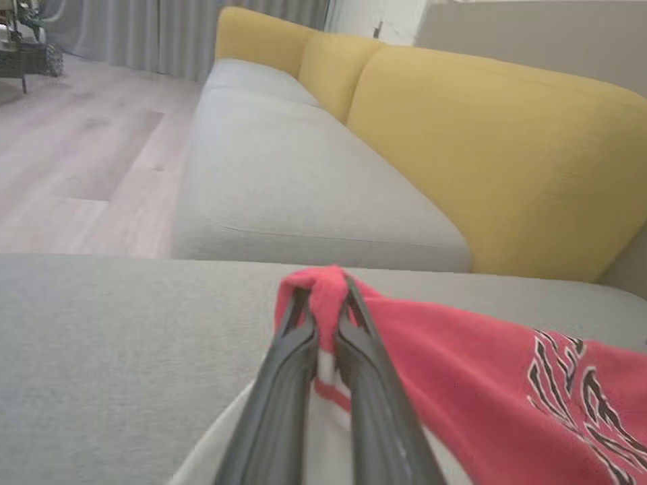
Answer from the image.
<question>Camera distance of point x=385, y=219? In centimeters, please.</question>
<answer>60.5</answer>
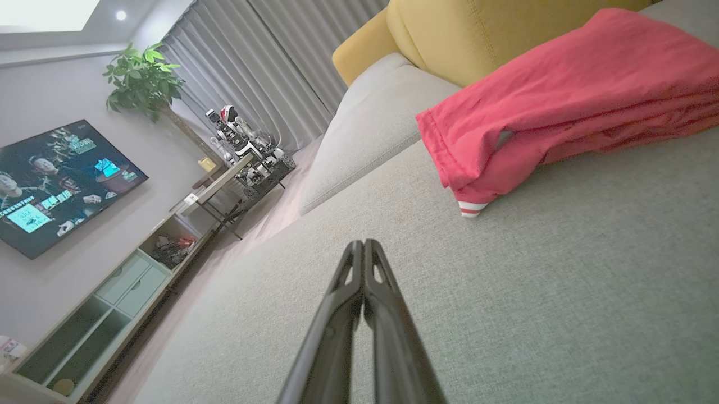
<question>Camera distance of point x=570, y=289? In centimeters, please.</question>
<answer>16.5</answer>
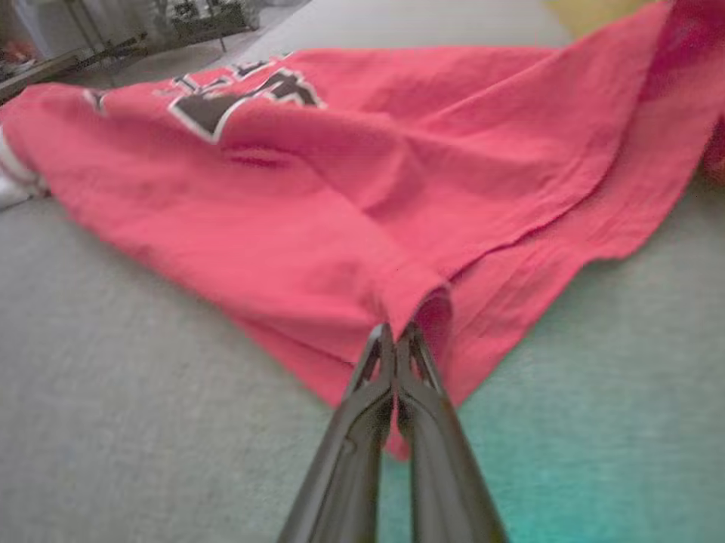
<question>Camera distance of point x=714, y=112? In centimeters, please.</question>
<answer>13.0</answer>
